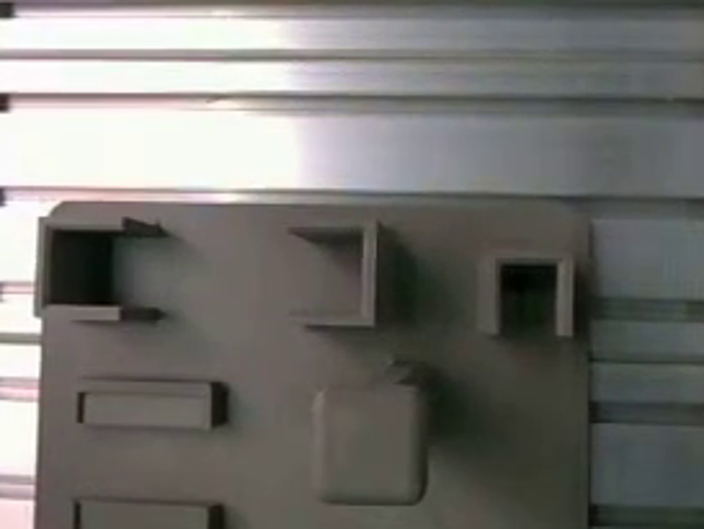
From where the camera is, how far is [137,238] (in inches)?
16.39

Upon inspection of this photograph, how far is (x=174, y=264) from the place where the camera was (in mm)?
413

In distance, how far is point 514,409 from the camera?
0.393m

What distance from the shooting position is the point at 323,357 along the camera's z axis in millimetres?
403

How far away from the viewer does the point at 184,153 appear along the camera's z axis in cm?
42.0

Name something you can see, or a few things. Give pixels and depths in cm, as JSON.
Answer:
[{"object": "fixture plate", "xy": [318, 424], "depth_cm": 26.4}]

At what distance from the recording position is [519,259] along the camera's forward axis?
1.170 ft

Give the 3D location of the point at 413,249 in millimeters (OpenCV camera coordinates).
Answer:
(25, -6, 401)

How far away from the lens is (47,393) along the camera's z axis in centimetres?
41.7

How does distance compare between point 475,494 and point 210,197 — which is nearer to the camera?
point 475,494

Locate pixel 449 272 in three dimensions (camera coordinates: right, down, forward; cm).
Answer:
(3.9, 0.3, 39.9)

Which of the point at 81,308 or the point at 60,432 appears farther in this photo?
the point at 60,432

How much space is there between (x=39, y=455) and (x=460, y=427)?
6.64 inches

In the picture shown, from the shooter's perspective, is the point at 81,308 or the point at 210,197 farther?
the point at 210,197

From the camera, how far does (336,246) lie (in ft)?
1.322

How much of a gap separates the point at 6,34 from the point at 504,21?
0.209m

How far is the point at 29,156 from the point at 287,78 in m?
0.114

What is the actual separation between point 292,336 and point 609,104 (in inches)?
6.10
